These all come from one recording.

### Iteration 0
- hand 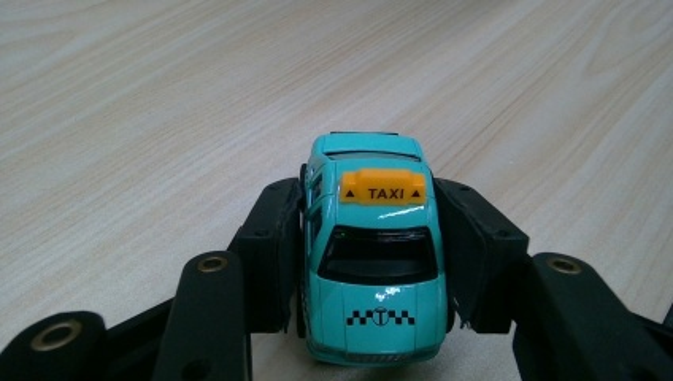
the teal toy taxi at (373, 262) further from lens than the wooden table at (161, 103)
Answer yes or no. No.

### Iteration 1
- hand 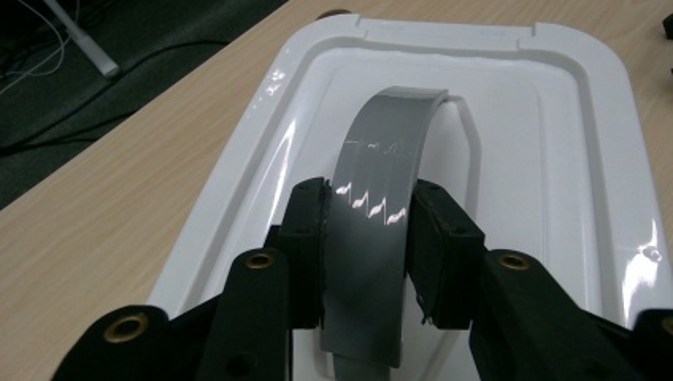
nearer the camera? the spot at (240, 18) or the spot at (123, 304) The spot at (123, 304) sits closer.

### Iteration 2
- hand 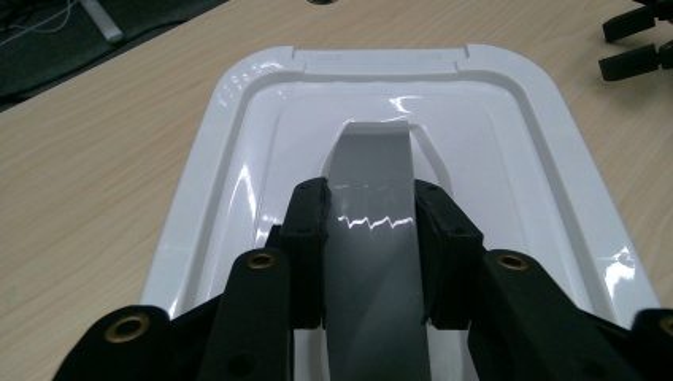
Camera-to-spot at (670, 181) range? Roughly 0.284m from the viewpoint.
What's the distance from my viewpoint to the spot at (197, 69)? It's roughly 0.386m from the lens.
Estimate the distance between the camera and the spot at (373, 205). Its depth is about 0.095m.

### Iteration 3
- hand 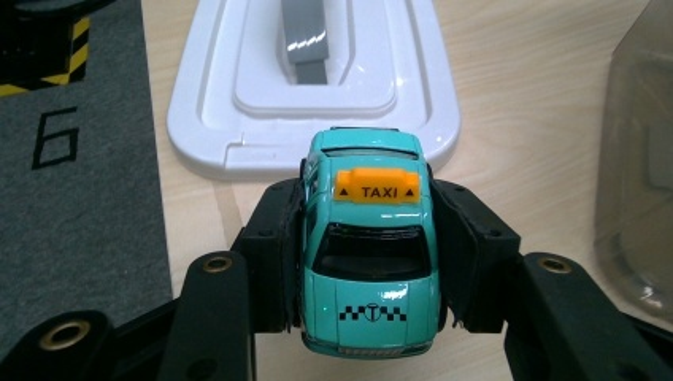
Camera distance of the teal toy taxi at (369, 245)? Depth: 0.087m.
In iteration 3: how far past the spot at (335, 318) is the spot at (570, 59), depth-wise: Approximately 0.158m.

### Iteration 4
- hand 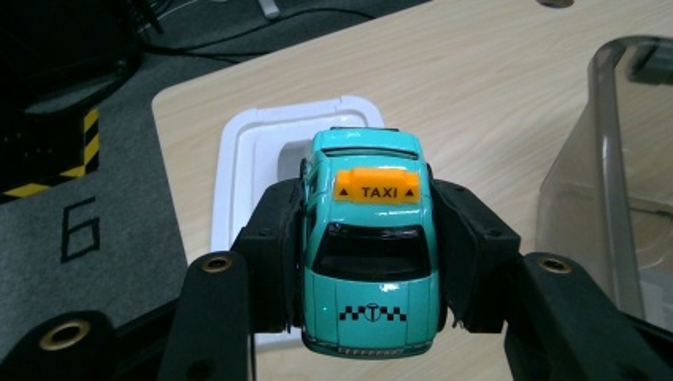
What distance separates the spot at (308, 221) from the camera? The camera is 0.091m from the spot at (308, 221).
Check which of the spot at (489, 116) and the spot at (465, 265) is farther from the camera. The spot at (489, 116) is further away.
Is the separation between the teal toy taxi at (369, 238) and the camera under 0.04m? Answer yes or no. No.

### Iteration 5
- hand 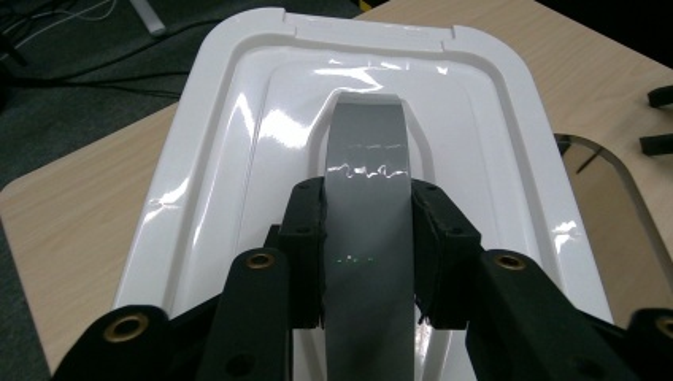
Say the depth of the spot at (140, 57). It's roughly 1.432m from the lens.
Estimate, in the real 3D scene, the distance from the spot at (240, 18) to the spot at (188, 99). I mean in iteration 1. Around 1.354m.
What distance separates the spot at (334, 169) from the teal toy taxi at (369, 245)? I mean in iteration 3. I'd say 0.023m.
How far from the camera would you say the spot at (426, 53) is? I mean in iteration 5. Maybe 0.175m.
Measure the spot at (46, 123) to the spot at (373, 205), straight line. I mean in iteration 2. Looks like 0.407m.
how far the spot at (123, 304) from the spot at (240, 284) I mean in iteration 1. roughly 0.259m
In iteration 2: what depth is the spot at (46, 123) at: It's about 0.351m away.
